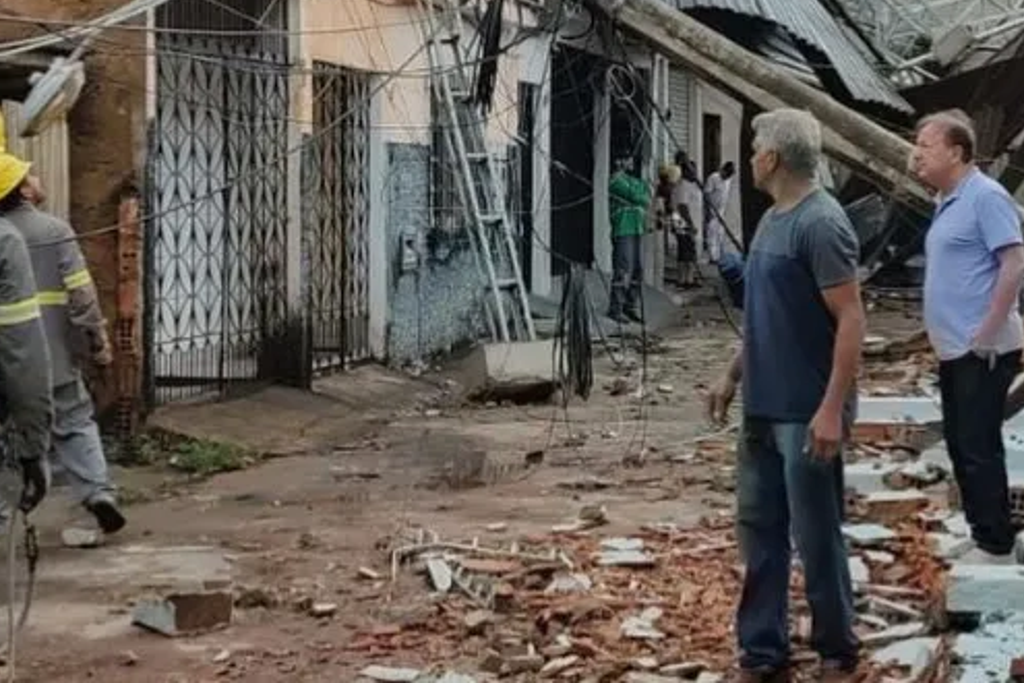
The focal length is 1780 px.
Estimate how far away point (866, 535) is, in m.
7.59
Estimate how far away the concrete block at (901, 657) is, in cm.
579.7
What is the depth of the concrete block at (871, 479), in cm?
885.2
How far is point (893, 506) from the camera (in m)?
8.13
